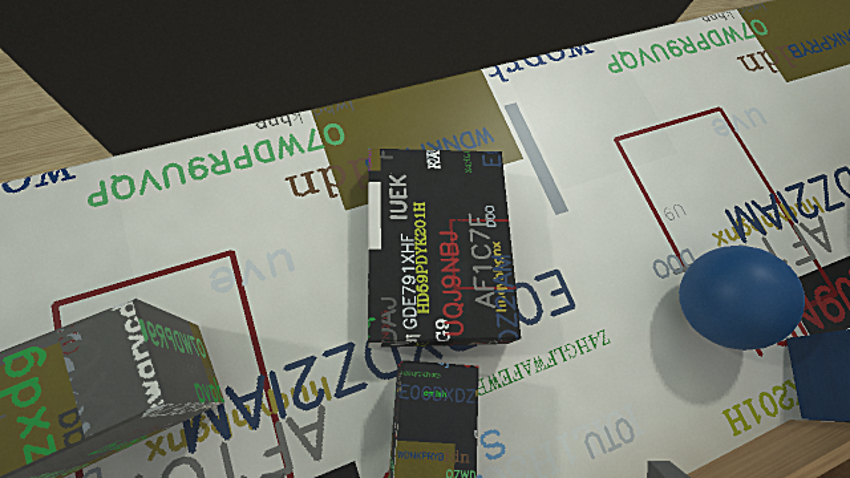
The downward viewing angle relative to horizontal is 70°.
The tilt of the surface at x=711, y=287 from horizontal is 64°.
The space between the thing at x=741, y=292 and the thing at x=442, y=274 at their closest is 7.2 cm.
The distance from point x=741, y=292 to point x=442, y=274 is 11.2 cm.
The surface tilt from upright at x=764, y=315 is 54°.
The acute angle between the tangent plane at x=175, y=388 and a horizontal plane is 90°.
